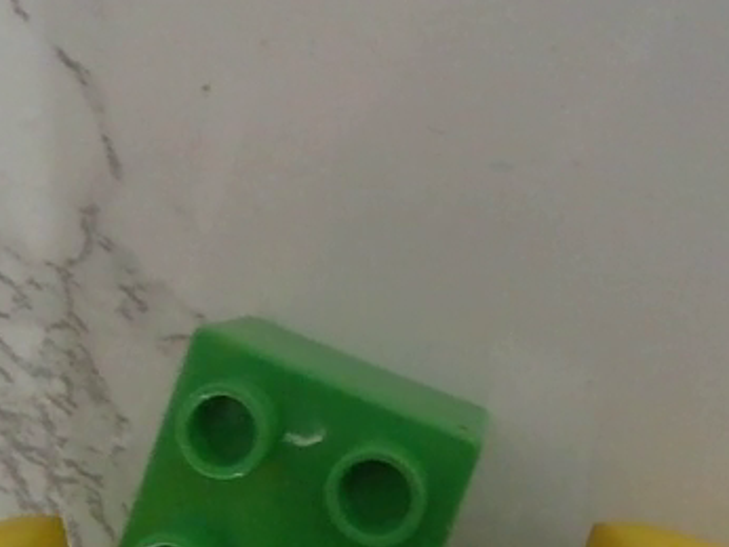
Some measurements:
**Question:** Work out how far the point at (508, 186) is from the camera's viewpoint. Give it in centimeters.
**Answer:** 9.8

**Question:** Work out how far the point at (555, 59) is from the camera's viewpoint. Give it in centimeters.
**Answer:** 9.7

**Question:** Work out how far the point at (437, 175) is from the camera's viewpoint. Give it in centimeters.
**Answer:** 10.0

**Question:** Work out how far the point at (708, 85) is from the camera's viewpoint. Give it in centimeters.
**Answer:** 9.4

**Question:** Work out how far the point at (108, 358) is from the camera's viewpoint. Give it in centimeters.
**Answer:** 10.7

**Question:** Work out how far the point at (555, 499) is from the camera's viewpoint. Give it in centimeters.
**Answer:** 9.8

